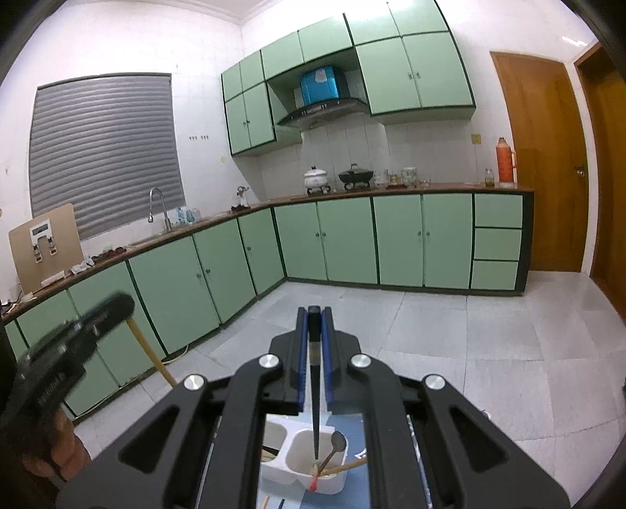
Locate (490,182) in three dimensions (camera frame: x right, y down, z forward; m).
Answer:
(1.195, -0.497, 1.240)

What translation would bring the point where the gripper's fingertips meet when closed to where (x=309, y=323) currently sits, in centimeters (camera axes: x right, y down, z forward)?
(-0.3, -0.3, -1.1)

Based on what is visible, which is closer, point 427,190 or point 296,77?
point 427,190

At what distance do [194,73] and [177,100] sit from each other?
44.0 centimetres

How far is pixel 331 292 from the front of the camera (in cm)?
201.9

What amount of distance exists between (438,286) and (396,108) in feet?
4.41

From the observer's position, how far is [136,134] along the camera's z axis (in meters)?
1.42

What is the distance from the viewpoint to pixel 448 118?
151.6 cm

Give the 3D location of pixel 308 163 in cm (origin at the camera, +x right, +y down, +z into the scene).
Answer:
(-6.3, -97.8, 241.3)

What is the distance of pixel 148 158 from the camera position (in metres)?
1.57

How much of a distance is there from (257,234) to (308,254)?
1.586 ft

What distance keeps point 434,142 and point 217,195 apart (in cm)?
211.7

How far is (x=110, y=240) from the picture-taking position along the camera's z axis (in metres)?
1.35

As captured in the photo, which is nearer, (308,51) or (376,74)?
(376,74)

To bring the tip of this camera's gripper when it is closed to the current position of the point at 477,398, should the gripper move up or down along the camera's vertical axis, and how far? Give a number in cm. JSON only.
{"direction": "down", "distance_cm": 59.4}

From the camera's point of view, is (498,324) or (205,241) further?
(205,241)

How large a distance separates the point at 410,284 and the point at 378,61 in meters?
1.74

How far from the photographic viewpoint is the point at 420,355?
111.7 cm

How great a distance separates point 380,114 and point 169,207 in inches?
74.09

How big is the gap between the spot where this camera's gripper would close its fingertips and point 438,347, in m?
1.30

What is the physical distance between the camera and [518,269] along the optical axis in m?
1.23

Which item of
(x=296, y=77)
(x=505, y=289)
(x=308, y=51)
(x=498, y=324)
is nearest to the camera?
(x=498, y=324)

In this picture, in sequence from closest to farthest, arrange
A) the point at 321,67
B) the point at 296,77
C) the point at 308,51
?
1. the point at 308,51
2. the point at 321,67
3. the point at 296,77

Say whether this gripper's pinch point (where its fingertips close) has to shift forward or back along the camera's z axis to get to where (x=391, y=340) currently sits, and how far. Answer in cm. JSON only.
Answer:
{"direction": "forward", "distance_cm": 116.4}

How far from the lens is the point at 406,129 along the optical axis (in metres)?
1.80

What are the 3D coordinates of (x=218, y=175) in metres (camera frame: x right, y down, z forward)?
(-0.982, -0.827, 2.243)

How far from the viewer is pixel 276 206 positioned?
2.13 metres
